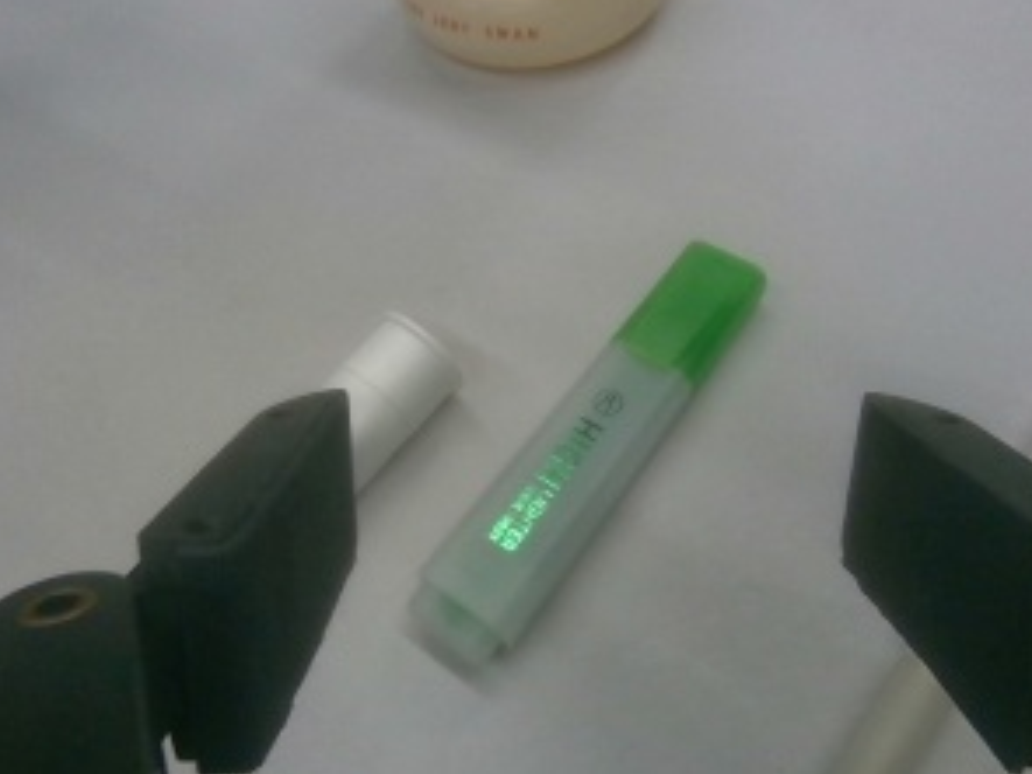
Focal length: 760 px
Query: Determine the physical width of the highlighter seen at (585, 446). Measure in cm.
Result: 2.5 cm
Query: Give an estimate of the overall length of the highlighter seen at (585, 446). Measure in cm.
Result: 12.2 cm
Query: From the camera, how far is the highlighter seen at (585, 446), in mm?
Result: 173 mm
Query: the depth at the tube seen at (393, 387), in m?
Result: 0.177 m
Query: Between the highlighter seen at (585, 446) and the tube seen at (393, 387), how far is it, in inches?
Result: 1.8 in
